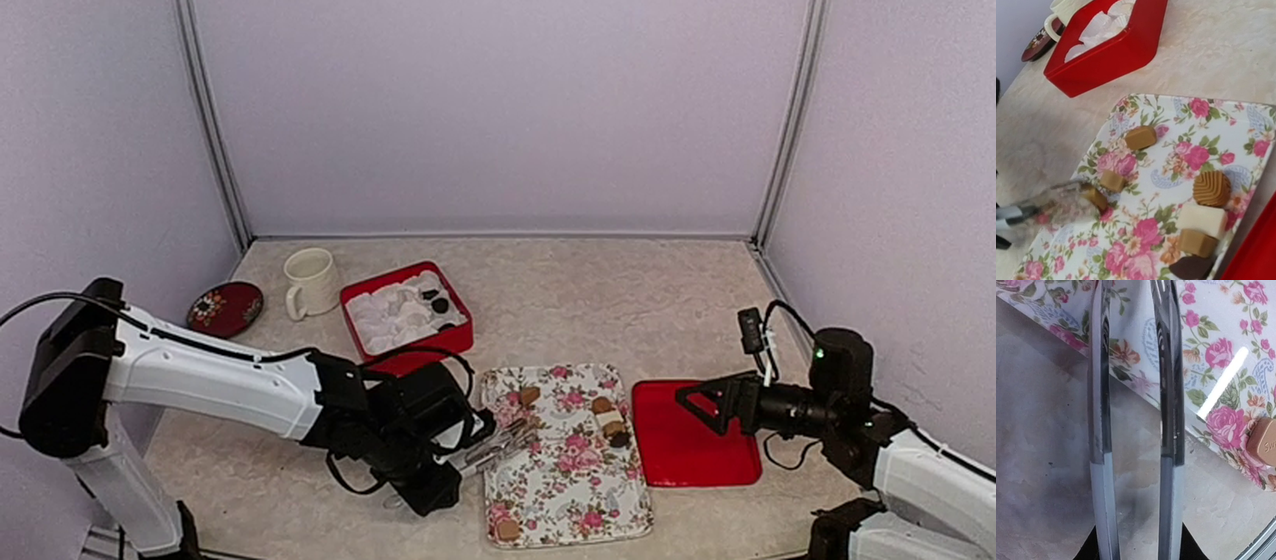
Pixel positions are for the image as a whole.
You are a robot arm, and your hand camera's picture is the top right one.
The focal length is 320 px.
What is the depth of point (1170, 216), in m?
0.266
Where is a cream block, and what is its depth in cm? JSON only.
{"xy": [1203, 219], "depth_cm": 22.7}
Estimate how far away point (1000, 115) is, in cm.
71.8
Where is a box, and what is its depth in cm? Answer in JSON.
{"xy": [1112, 53], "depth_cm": 42.2}
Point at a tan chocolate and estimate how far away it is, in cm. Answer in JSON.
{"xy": [1096, 197], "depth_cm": 30.5}
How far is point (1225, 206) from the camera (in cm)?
24.1
